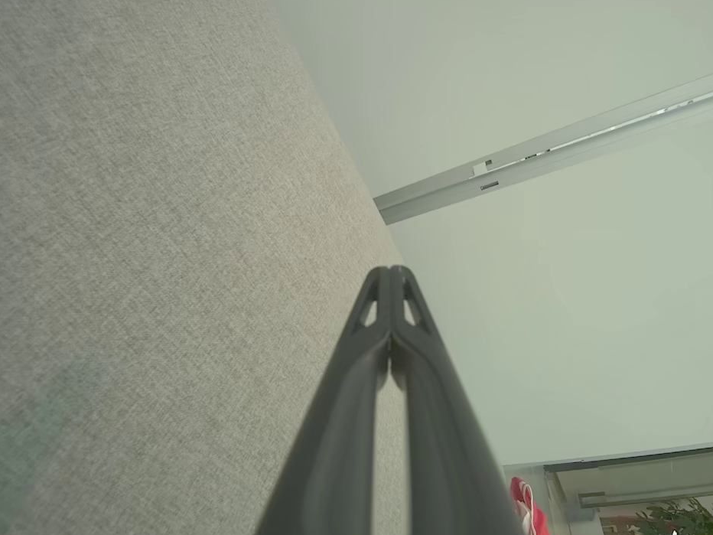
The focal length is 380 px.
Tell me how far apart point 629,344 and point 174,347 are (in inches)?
37.62

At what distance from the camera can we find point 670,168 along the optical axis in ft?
1.946

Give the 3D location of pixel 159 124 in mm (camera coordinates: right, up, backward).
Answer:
(-99, 72, -188)

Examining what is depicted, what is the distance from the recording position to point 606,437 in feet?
3.201

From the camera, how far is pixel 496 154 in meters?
0.653

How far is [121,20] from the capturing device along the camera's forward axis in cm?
18.4

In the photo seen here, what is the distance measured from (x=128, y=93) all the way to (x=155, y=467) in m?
0.167

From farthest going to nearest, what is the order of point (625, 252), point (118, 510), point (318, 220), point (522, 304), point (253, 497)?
point (522, 304) → point (625, 252) → point (318, 220) → point (253, 497) → point (118, 510)

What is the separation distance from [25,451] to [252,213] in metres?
0.149

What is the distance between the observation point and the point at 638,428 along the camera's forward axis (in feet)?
3.062

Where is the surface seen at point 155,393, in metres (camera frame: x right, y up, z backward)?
(-0.082, -0.051, -0.156)

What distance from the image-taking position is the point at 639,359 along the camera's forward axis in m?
0.816

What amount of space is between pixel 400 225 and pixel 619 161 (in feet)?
1.361

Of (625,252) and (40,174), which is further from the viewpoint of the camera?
(625,252)

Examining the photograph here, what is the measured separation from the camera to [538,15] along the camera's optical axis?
1.723ft

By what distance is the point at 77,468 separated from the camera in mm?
129

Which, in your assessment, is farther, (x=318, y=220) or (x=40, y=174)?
(x=318, y=220)

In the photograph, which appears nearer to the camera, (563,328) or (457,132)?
(457,132)

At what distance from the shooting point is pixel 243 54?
10.63 inches

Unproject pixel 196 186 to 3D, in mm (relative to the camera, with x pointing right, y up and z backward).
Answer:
(-84, 43, -198)

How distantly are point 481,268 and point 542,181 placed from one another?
0.718ft

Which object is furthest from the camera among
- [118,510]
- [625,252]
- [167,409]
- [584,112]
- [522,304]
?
[522,304]

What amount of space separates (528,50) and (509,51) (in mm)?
28
